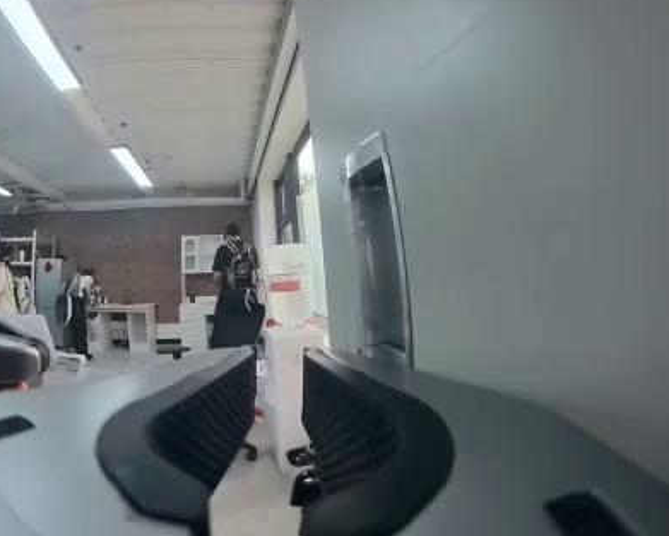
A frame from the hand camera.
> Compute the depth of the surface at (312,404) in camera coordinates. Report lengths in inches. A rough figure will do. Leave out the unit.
4
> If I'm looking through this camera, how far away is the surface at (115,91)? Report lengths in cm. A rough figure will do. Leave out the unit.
147
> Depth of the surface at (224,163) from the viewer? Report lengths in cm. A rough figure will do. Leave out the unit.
330
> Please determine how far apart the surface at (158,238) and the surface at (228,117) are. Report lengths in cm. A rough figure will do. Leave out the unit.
252
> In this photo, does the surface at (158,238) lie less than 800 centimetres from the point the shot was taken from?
Yes.
